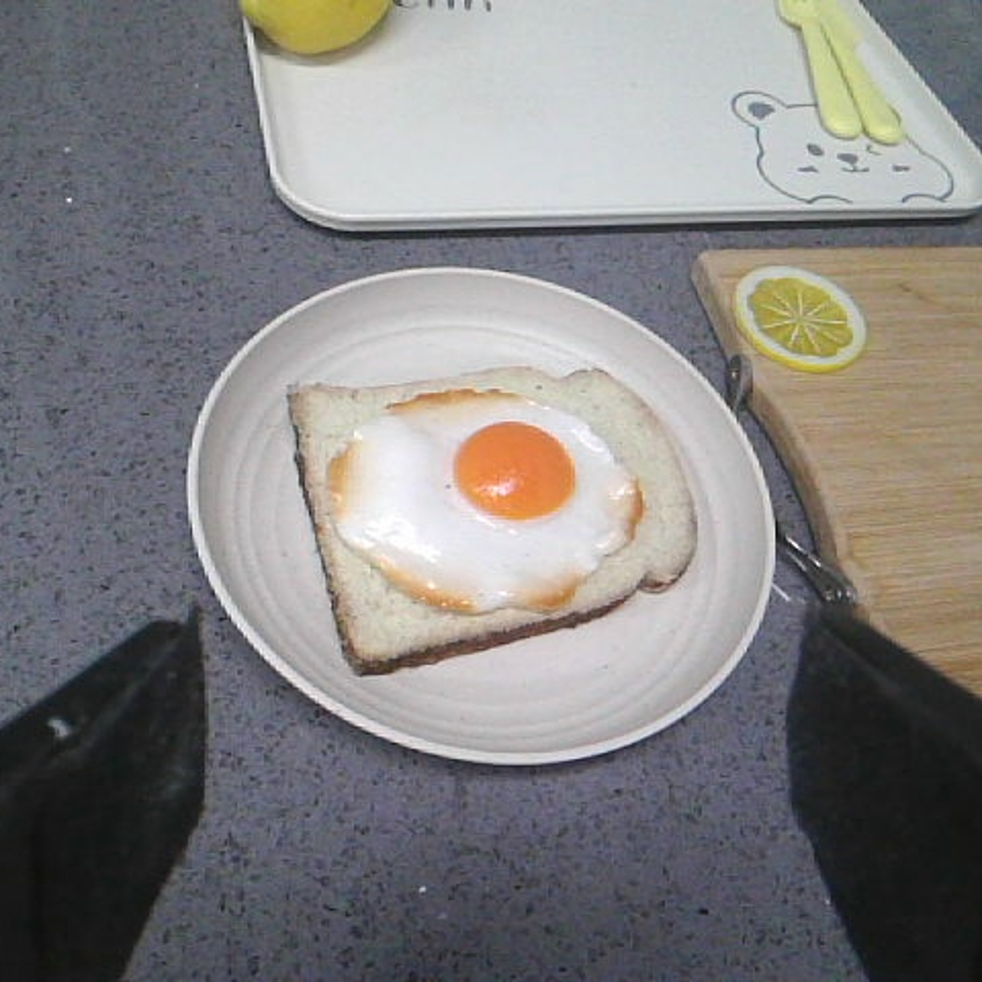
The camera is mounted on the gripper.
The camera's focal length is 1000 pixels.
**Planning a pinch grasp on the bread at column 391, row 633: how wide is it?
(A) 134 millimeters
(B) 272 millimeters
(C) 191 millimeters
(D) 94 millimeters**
(A)

